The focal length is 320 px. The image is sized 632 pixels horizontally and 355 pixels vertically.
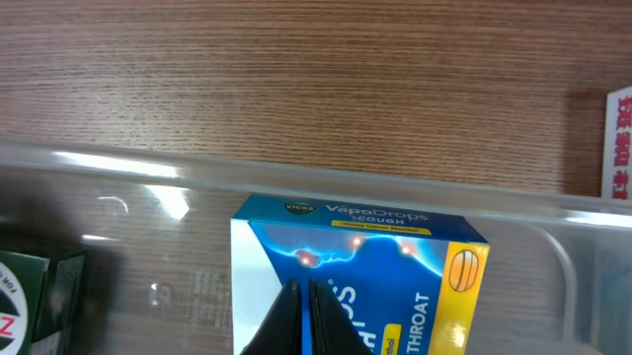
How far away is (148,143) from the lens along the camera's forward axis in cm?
16.5

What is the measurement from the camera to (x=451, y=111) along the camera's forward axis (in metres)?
0.16

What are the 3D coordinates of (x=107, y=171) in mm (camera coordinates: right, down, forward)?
(-107, -3, 165)

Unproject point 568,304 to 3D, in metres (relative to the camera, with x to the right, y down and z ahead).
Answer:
(0.121, 0.061, 0.150)

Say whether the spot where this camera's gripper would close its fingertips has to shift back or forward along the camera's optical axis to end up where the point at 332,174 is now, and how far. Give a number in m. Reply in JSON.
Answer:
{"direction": "forward", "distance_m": 0.063}

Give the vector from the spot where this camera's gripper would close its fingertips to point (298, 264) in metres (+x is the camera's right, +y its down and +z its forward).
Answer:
(-0.004, -0.007, 0.005)

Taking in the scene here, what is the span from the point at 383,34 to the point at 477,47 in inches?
1.84

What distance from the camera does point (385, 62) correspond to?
0.524ft

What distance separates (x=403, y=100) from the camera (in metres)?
0.16

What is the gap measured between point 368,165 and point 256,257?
80mm

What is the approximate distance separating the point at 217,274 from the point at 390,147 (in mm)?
107

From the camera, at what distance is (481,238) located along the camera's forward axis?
0.10 meters

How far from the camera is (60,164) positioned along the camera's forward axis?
16.7 cm

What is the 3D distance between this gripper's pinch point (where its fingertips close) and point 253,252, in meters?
0.02

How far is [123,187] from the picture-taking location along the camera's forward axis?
16.5 cm

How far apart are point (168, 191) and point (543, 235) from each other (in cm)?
18.6

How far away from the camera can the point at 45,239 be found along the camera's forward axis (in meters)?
0.17

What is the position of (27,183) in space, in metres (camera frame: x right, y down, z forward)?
(-0.151, 0.004, 0.168)

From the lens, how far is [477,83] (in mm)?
157

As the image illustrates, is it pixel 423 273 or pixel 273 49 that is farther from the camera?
pixel 273 49

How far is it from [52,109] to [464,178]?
0.22m

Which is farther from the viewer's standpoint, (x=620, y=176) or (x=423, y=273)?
(x=620, y=176)

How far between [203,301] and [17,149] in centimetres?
12.9

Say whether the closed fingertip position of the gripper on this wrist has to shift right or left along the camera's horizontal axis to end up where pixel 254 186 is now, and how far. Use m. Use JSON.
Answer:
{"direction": "left", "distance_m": 0.029}

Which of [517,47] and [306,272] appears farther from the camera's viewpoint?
[517,47]
